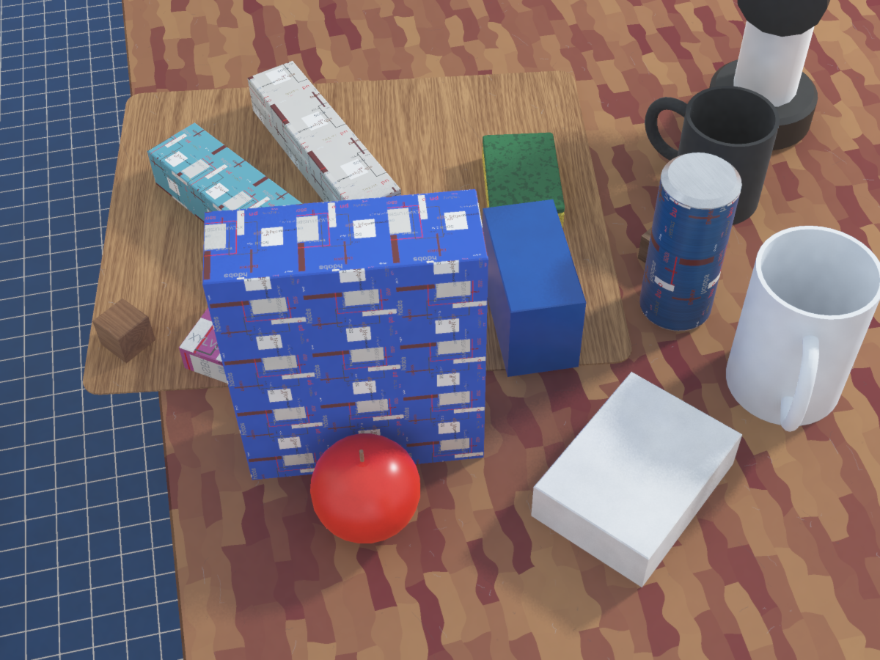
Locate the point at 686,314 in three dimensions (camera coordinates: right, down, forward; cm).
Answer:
(17.7, -1.1, 86.2)

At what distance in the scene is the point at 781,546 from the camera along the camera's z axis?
0.767m

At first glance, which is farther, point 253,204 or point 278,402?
point 253,204

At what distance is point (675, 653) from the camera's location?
0.723 m

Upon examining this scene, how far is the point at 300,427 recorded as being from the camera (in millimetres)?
764

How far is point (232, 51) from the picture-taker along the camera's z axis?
3.608ft

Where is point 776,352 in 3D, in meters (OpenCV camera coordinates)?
(0.218, 0.014, 0.777)

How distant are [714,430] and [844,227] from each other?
26.2 centimetres

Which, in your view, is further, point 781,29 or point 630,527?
point 781,29

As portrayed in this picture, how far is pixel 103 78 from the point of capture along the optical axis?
2325mm

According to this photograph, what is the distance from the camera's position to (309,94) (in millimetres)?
999

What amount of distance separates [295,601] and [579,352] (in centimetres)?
26.2

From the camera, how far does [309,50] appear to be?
109.9 centimetres

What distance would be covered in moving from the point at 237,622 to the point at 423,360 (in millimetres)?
200

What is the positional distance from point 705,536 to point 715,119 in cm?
35.2

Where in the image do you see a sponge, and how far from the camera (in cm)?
(521, 170), 95.4 cm

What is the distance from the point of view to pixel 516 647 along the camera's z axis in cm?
72.7

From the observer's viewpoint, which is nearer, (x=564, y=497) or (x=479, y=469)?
(x=564, y=497)
